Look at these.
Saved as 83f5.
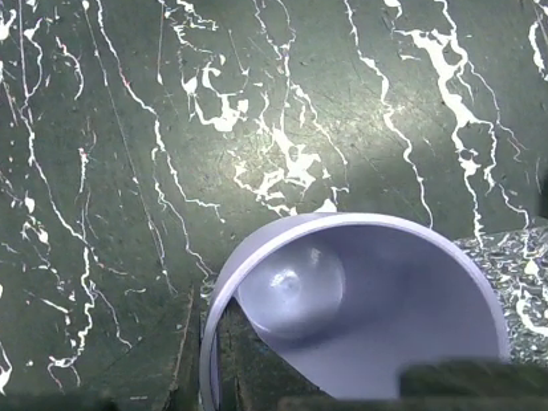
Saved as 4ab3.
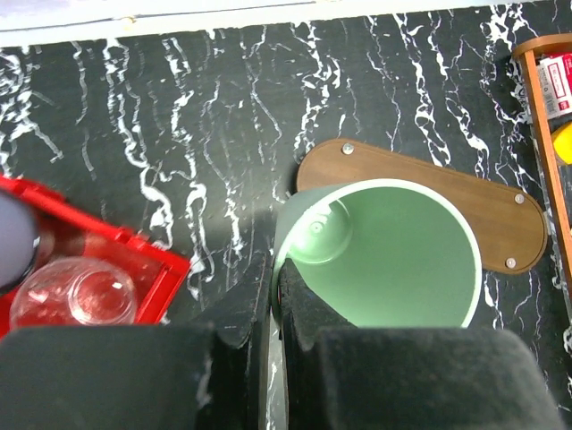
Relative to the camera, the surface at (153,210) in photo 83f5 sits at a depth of 12.3 inches.
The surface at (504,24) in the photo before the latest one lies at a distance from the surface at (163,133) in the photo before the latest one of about 8.1 inches.
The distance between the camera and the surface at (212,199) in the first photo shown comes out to 12.4 inches.
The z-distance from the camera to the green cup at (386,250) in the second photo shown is 7.8 inches.
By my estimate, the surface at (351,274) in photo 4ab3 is 8.4 inches from the camera.
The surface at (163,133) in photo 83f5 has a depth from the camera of 12.4 inches.
